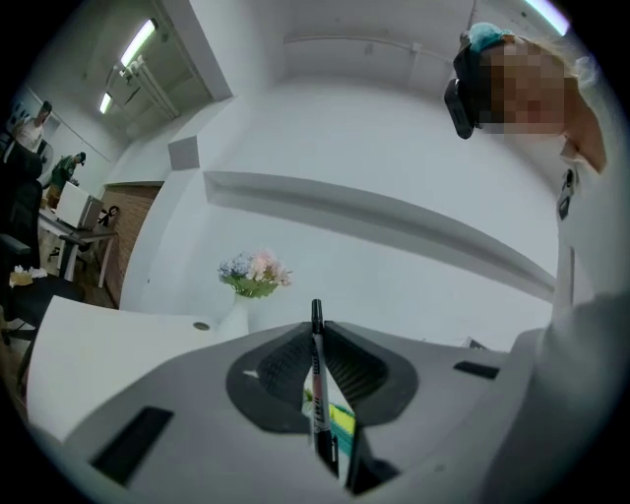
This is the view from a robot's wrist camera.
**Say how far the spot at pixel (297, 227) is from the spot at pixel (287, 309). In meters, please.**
~0.401 m

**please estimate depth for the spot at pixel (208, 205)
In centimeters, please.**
The spot at pixel (208, 205) sits about 86.5 cm away.

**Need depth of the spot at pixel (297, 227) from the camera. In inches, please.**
About 29.4 in from the camera.

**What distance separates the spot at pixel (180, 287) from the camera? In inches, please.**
About 29.0 in.

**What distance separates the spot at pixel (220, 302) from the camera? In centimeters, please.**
Around 68.6 cm.

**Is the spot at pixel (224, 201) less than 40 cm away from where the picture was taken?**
no

